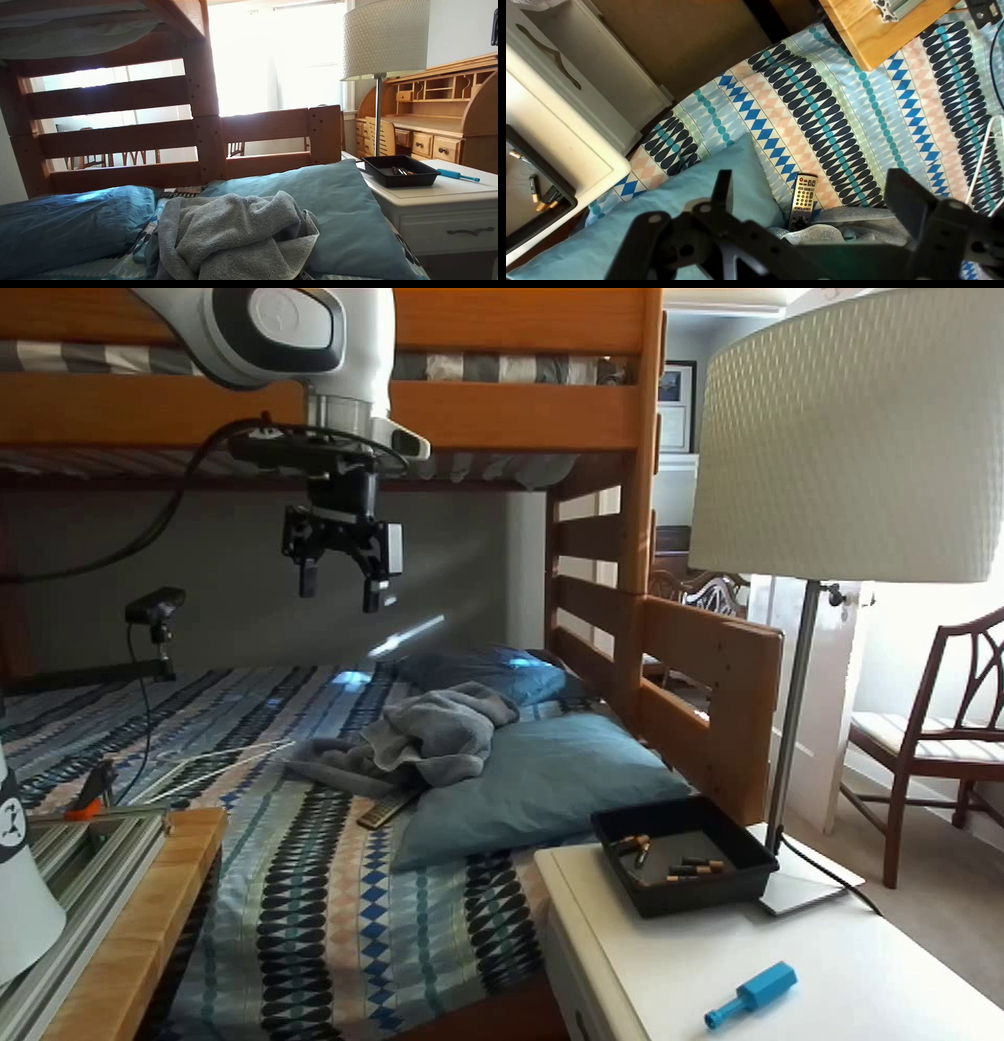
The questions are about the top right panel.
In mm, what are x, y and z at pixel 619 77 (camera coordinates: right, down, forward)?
(-491, -229, 1021)

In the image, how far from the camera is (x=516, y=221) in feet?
1.546

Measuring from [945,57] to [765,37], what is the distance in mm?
698

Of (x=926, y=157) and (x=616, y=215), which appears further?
(x=926, y=157)

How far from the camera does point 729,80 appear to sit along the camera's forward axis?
0.657 m

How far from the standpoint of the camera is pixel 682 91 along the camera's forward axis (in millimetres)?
1170

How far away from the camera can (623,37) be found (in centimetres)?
106.5

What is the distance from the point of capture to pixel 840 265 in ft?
0.281

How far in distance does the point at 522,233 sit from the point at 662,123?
11.93 inches

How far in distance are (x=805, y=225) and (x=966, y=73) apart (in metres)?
0.494

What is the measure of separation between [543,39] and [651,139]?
27.8cm

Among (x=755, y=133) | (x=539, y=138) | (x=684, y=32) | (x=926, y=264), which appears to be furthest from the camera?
(x=684, y=32)

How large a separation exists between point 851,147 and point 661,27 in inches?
33.42

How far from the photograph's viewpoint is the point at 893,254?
0.090 metres

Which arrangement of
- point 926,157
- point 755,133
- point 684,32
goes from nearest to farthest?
1. point 755,133
2. point 926,157
3. point 684,32

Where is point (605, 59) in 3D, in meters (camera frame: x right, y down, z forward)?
(-0.527, -0.289, 0.992)

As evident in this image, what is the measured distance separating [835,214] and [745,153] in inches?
10.94

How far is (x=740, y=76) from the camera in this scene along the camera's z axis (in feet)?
2.144

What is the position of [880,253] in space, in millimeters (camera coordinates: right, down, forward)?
(39, 36, 91)

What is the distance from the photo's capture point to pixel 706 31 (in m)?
1.113

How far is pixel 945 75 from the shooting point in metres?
0.624

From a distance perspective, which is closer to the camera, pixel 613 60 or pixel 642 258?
pixel 642 258
